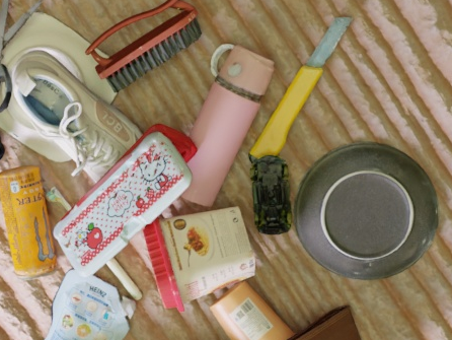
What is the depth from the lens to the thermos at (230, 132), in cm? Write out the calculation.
Edge pixels: (247, 48), (200, 205)
True size across the line of sight: about 20.6 cm
Apparent size = sqrt((247 - 200)^2 + (205 - 48)^2) = 164 px
Focal length: about 930 px
Distance = focal length * true size / apparent size = 930 * 20.6 / 164 = 116.8 cm
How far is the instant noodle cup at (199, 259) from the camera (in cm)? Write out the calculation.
Edge pixels: (153, 271), (250, 239)
True size across the line of sight: about 12.8 cm
Apparent size = sqrt((250 - 153)^2 + (271 - 239)^2) = 102 px
Distance = focal length * true size / apparent size = 930 * 12.8 / 102 = 116.7 cm
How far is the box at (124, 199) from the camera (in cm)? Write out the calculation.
Edge pixels: (190, 138), (69, 262)
True size across the line of sight: about 21.0 cm
Apparent size = sqrt((190 - 69)^2 + (262 - 138)^2) = 173 px
Distance = focal length * true size / apparent size = 930 * 21.0 / 173 = 112.9 cm
